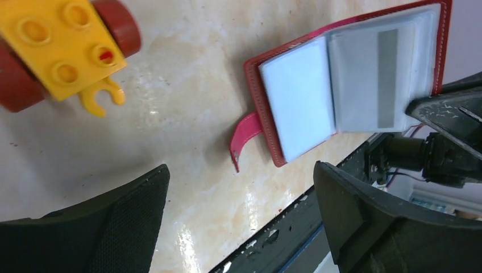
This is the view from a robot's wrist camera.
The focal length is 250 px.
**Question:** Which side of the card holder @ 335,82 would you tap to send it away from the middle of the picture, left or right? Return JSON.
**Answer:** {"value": "left"}

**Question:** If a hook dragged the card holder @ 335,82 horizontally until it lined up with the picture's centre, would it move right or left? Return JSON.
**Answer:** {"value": "left"}

